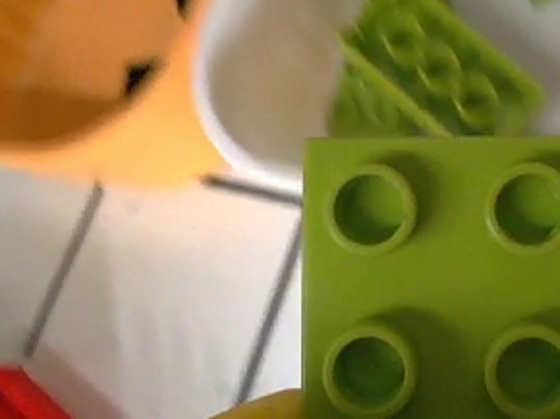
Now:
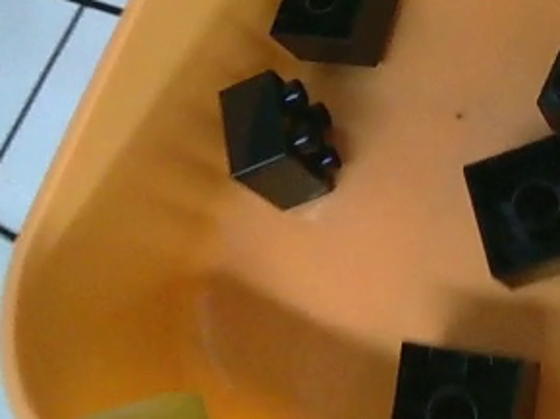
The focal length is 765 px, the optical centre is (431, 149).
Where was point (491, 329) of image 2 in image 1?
hidden
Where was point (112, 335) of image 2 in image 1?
out of view
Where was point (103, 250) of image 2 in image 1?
out of view
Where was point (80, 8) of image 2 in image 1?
out of view
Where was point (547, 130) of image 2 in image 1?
out of view
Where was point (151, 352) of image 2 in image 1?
out of view
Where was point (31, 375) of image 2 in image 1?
out of view
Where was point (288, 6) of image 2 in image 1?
out of view
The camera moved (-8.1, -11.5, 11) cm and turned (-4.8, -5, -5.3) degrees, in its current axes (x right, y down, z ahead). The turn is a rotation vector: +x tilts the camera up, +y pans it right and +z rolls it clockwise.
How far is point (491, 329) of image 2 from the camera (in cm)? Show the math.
Match in image 1: hidden, so can't triangulate
Estimated depth ≈ 21.0 cm
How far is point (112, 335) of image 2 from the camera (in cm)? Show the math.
Match in image 1: out of view, so can't triangulate
Estimated depth ≈ 21.7 cm
